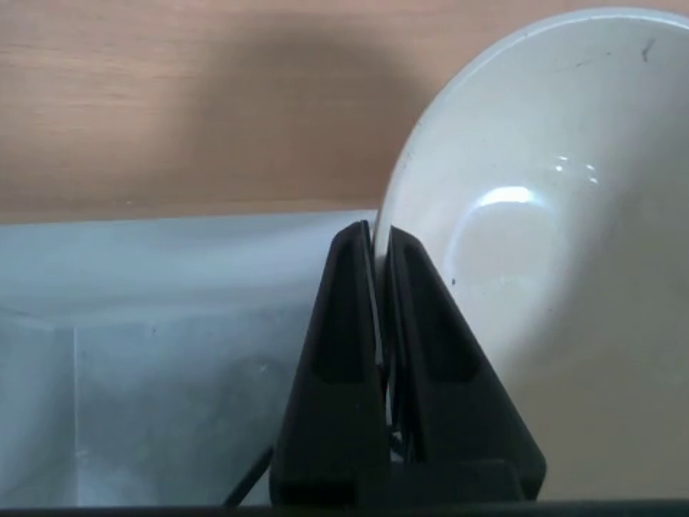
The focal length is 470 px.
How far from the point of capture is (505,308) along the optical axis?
0.584 ft

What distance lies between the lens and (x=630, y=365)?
16.9 centimetres

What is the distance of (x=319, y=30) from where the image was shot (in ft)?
0.659

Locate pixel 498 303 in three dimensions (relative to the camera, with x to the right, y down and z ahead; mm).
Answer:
(58, 17, 178)

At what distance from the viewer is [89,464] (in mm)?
804

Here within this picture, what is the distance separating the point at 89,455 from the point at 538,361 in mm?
870

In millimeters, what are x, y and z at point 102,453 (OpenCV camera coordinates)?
(-427, 343, 813)

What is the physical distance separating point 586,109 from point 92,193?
169 mm

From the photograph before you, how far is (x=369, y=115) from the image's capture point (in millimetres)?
196

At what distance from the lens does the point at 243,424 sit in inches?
34.81

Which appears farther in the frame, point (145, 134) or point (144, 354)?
point (144, 354)

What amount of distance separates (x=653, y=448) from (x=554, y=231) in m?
0.080

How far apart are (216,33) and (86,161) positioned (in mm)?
73

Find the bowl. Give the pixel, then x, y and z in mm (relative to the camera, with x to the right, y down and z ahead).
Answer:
(600, 259), at (98, 0, 179)

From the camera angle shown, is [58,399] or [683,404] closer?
[683,404]

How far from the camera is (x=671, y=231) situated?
169 mm

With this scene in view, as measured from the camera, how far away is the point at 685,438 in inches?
5.84
